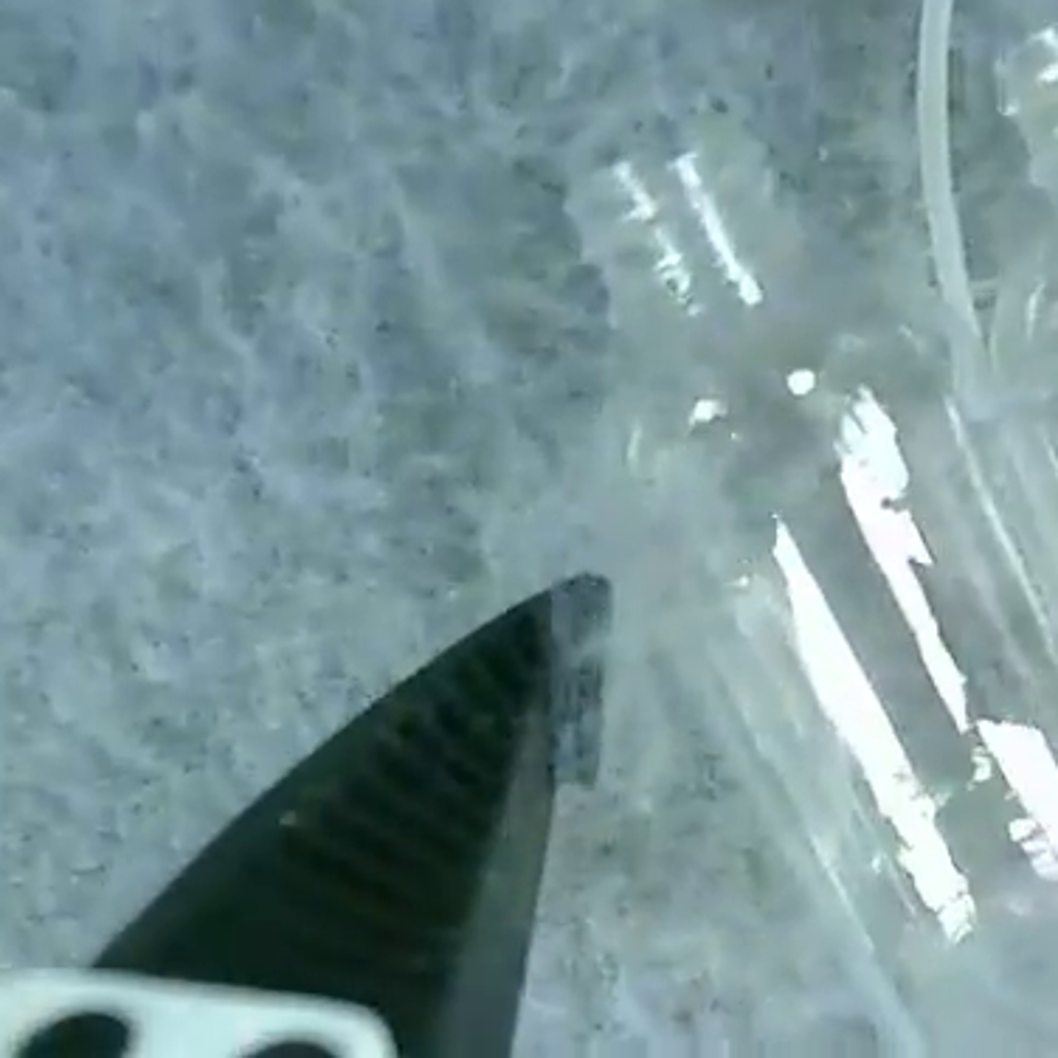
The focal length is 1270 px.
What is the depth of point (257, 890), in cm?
8.6
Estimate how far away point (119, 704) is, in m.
0.149
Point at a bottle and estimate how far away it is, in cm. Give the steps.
Location: (808, 586)
Opposite edges: (646, 684), (985, 570)
Apparent size = √((985 − 646)² + (684 − 570)²) = 358 px
True size ≈ 4.0 cm
Distance = focal length × true size ÷ apparent size = 1270 × 4.0 ÷ 358 = 14.2 cm
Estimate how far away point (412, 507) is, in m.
0.144
